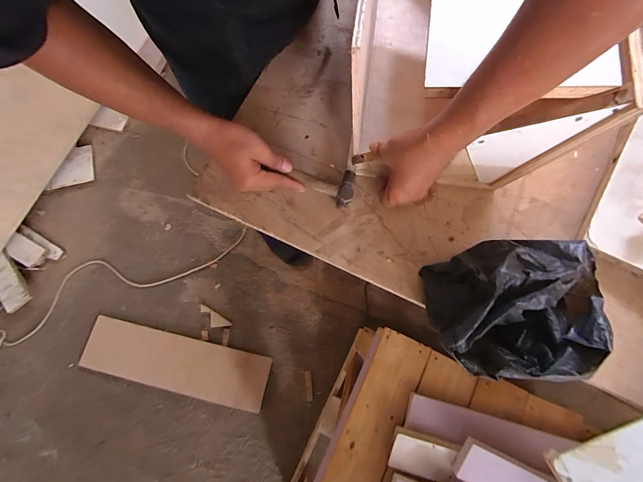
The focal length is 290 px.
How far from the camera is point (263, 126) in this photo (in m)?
0.499

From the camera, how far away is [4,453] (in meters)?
0.996

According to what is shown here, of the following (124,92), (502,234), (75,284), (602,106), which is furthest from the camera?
(75,284)

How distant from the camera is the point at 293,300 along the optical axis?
3.843 feet

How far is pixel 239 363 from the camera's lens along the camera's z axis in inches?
41.83

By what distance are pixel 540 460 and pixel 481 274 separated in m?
0.316

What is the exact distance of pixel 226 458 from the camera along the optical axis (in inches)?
38.59

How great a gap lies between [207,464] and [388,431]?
0.787 m

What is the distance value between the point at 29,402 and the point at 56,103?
105.4 centimetres

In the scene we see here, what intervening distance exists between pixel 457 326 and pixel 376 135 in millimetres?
323

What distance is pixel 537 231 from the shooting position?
438mm

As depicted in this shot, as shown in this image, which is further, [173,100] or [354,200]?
[354,200]

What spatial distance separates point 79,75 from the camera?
0.312 metres

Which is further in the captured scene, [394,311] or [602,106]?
[394,311]

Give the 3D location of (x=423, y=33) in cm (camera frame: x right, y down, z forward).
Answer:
(18.4, -37.4, 51.9)

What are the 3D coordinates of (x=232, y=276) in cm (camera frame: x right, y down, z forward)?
(-36.3, 14.4, 117.2)

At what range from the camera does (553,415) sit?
0.515m

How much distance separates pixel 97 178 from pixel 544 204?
1544mm

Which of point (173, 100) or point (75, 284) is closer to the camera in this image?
point (173, 100)

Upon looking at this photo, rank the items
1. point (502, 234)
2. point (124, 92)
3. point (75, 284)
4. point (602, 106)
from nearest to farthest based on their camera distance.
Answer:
point (602, 106), point (124, 92), point (502, 234), point (75, 284)

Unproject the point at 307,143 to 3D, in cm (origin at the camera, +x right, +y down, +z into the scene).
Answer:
(-2.4, -16.7, 49.0)

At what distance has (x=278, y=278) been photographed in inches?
46.90

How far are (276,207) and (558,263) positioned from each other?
38.1cm
